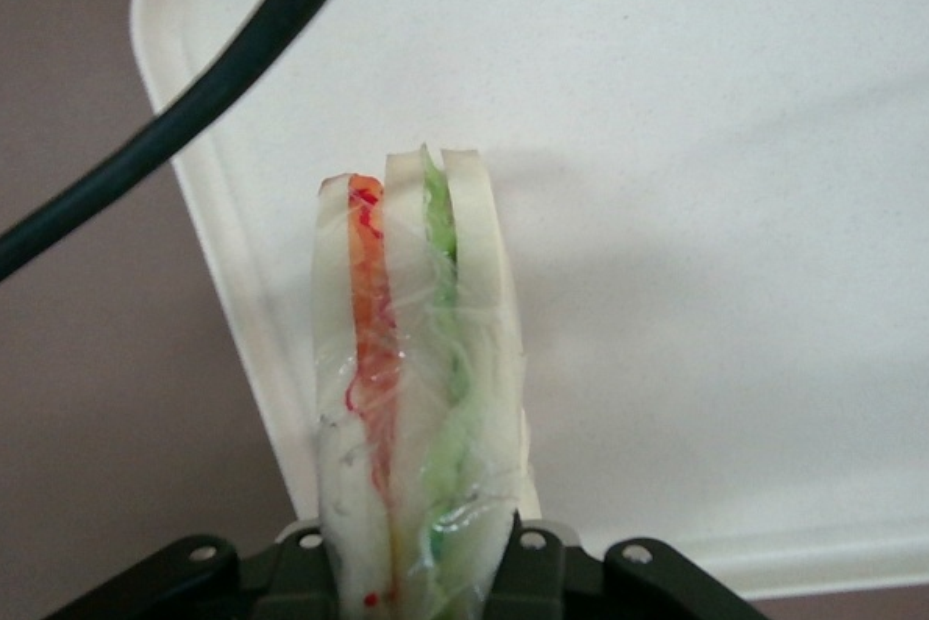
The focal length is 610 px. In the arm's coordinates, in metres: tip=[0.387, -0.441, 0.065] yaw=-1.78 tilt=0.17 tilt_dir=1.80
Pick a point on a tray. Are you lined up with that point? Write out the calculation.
Tray: pixel (736, 149)
Spot straight below the gripper: (481, 395)
Error right in the image ≈ 0.083 m
Error up in the image ≈ 0.088 m
Image right, in the arm's axes = (cos(yaw), sin(yaw)) = (cos(-1.78), sin(-1.78)) = (-0.208, -0.978)
Image up, in the arm's axes = (-sin(yaw), cos(yaw)) = (0.978, -0.208)
Move = error right · image right + error up · image up = 0.083 · (-0.208, -0.978) + 0.088 · (0.978, -0.208) = (0.069, -0.099) m
New position = tip + move = (0.387, -0.441) + (0.069, -0.099) = (0.456, -0.540) m
Distance to move = √(0.069² + (-0.099)²) = 0.121 m
Lined up (within 0.02 m)? 0.121 ≥ 0.02, so no
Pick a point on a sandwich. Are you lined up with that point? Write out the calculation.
Sandwich: pixel (414, 383)
Spot straight below the gripper: (481, 395)
Error right in the image ≈ 0.005 m (measured parallel to the ground, though from here the point appears left of the landing spot)
Error up in the image ≈ 0.046 m
Image right, in the arm's axes = (cos(yaw), sin(yaw)) = (cos(-1.78), sin(-1.78)) = (-0.208, -0.978)
Image up, in the arm's axes = (-sin(yaw), cos(yaw)) = (0.978, -0.208)
Move = error right · image right + error up · image up = 0.005 · (-0.208, -0.978) + 0.046 · (0.978, -0.208) = (0.044, -0.014) m
New position = tip + move = (0.387, -0.441) + (0.044, -0.014) = (0.431, -0.455) m
Distance to move = √(0.044² + (-0.014)²) = 0.046 m
Lined up (within 0.02 m)? 0.046 ≥ 0.02, so no
